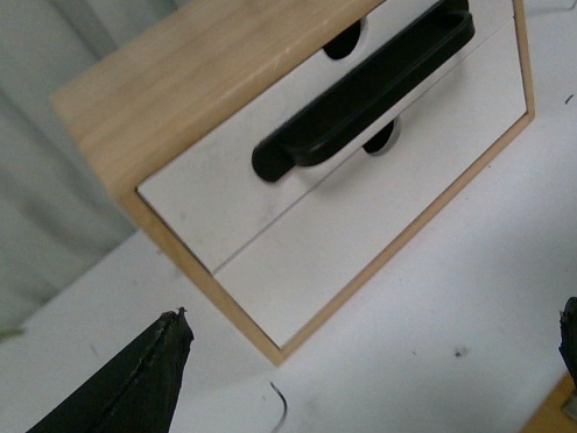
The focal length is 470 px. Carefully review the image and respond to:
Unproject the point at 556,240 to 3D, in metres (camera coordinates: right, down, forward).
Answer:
(0.209, 0.019, 0.349)

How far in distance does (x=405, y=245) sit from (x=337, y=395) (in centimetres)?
14.3

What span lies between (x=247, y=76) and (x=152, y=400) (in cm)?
21.7

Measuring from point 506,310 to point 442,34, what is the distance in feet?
0.663

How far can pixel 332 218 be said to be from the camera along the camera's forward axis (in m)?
0.347

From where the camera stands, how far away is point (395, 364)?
34.0 centimetres

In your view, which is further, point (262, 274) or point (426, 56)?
point (262, 274)

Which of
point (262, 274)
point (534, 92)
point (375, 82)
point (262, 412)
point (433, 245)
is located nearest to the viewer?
point (375, 82)

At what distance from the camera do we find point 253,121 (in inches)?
11.03

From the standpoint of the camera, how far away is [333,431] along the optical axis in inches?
12.91

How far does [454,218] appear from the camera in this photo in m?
0.408

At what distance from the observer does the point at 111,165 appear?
266mm

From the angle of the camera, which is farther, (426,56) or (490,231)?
(490,231)

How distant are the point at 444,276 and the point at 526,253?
2.58 inches

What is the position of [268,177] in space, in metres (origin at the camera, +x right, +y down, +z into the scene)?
(-0.012, -0.025, 0.297)

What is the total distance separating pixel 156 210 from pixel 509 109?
33.5cm

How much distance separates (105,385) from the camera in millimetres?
78

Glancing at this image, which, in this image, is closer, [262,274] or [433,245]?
[262,274]

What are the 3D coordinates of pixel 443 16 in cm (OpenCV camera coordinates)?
(11.0, -14.2, 31.8)

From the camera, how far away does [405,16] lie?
310 mm

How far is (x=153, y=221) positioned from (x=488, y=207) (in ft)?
0.932

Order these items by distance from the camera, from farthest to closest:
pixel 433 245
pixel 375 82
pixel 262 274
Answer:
pixel 433 245 → pixel 262 274 → pixel 375 82

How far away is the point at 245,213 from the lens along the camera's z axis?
11.85 inches
